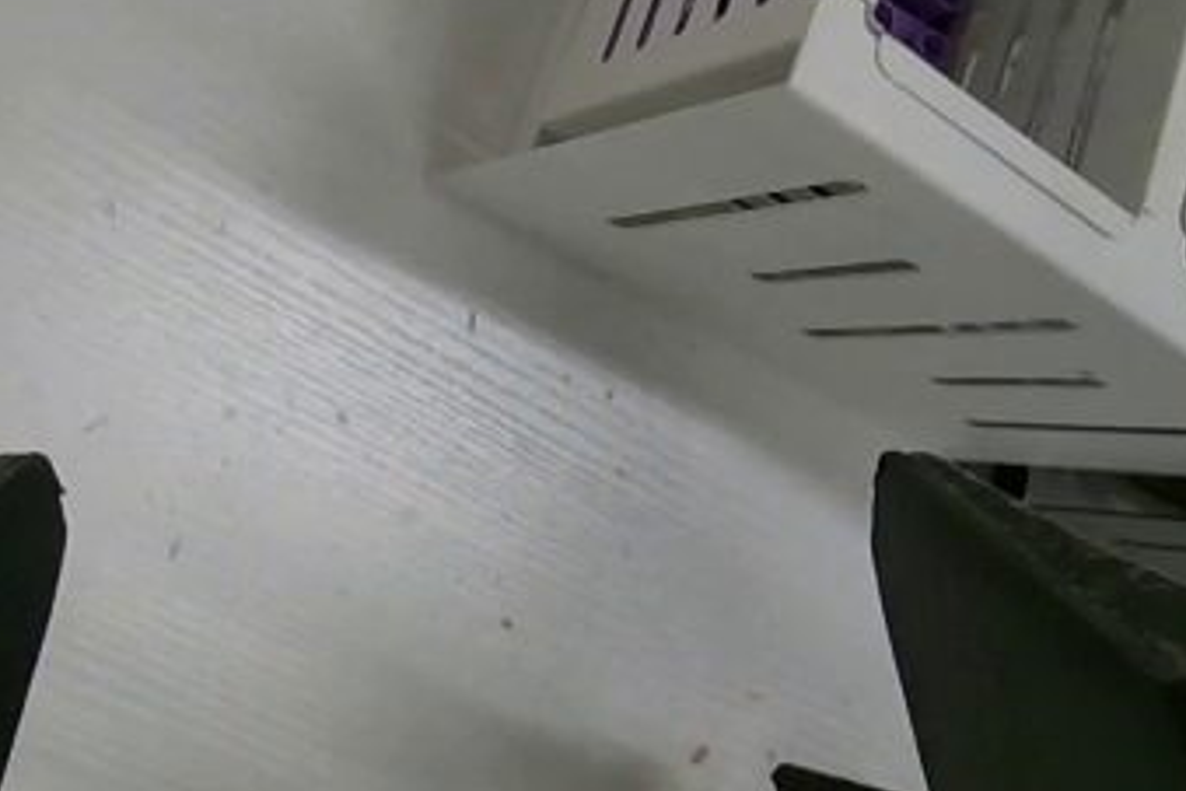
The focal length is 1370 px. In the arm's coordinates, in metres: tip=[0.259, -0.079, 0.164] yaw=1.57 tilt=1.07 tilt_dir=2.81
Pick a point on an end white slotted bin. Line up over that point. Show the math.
End white slotted bin: at (704, 1)
Spot straight below the gripper: (94, 473)
Error right in the picture ≈ 0.093 m
Error up in the picture ≈ 0.090 m
Picture right, in the arm's axes = (cos(yaw), sin(yaw)) = (cos(1.57), sin(1.57)) = (0.001, 1.000)
Picture up, in the arm's axes = (-sin(yaw), cos(yaw)) = (-1.000, 0.001)
Move = error right · picture right + error up · picture up = 0.093 · (0.001, 1.000) + 0.090 · (-1.000, 0.001) = (-0.090, 0.093) m
New position = tip + move = (0.259, -0.079) + (-0.090, 0.093) = (0.169, 0.014) m
Length of the move = √((-0.090)² + 0.093²) = 0.129 m
Already lined up (within 0.02 m)? 0.129 ≥ 0.02, so no
